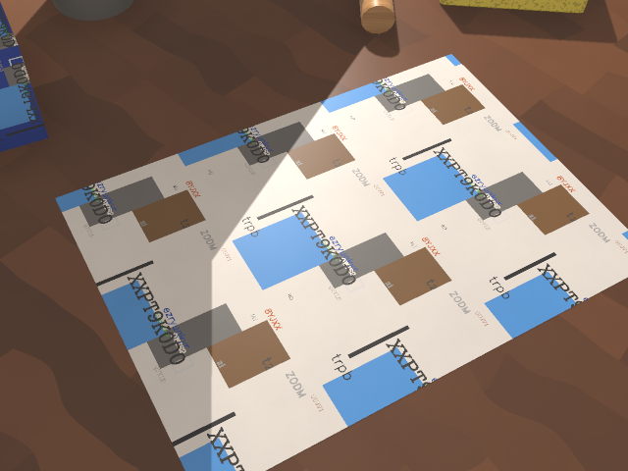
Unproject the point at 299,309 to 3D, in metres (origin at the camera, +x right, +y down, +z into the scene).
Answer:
(-0.008, 0.041, 0.423)

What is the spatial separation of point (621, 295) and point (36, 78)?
403mm

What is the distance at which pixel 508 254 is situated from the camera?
1.485ft

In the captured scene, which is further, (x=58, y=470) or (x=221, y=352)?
(x=221, y=352)

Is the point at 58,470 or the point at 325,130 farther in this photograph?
the point at 325,130

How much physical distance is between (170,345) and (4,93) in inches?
7.24

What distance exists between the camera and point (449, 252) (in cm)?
45.2

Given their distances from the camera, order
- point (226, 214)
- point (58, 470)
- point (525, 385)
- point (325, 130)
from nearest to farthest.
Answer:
point (58, 470), point (525, 385), point (226, 214), point (325, 130)

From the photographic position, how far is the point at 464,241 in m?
0.457

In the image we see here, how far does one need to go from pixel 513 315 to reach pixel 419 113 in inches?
6.46

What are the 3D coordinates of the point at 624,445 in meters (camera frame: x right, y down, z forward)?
(0.156, 0.105, 0.384)

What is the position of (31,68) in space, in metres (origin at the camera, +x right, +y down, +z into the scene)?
(-0.196, -0.116, 0.533)

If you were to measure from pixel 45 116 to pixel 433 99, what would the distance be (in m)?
0.261

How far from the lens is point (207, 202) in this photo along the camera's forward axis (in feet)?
1.530

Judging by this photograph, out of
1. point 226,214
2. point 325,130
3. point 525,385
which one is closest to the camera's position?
point 525,385

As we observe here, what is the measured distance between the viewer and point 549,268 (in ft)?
1.469

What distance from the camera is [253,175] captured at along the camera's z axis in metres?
0.482

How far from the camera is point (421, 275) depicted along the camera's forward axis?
0.441m

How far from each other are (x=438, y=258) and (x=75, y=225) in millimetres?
215

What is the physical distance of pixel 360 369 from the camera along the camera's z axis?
40.3 centimetres

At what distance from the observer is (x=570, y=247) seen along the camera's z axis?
45.8 centimetres

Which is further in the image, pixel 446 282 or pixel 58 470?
pixel 446 282

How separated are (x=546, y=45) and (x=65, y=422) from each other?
425mm
